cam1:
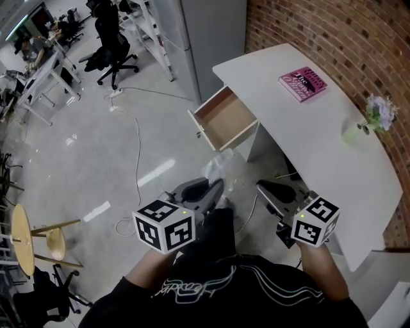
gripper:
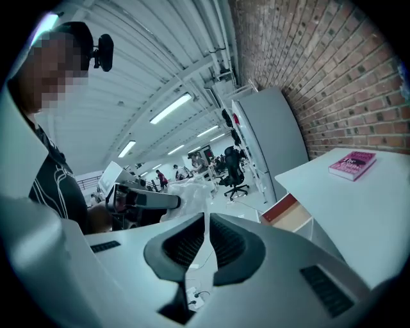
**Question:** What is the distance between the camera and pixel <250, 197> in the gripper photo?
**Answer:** 1.982 meters

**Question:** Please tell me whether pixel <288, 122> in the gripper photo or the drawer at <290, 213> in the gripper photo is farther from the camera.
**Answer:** pixel <288, 122> in the gripper photo

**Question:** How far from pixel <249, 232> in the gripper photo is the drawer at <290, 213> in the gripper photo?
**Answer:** 0.791 meters

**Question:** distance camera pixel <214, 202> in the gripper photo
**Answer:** 2.524 meters

